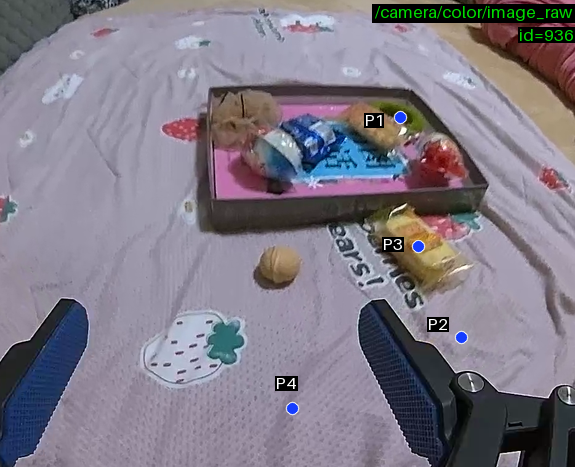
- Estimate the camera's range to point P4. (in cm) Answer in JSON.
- {"estimate_cm": 23.1}
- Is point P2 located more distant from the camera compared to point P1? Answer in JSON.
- {"estimate": false}
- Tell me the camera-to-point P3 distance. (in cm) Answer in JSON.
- {"estimate_cm": 31.5}
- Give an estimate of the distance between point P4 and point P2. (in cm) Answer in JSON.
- {"estimate_cm": 14.3}
